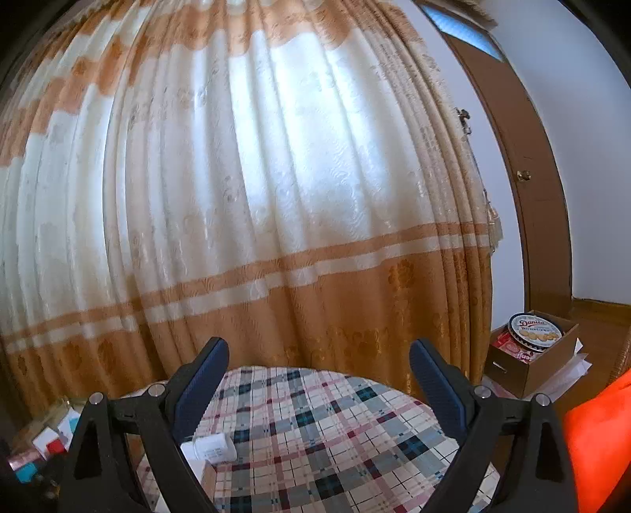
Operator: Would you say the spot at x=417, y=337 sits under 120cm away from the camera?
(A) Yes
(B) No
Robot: A
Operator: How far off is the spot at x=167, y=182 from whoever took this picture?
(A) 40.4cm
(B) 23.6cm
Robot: A
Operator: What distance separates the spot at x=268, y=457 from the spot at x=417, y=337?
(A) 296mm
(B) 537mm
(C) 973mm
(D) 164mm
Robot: B
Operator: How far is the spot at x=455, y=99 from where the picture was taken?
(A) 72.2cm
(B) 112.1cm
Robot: A
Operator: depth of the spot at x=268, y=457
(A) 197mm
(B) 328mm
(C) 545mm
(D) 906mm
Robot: A
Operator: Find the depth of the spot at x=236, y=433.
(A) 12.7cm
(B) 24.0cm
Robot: B
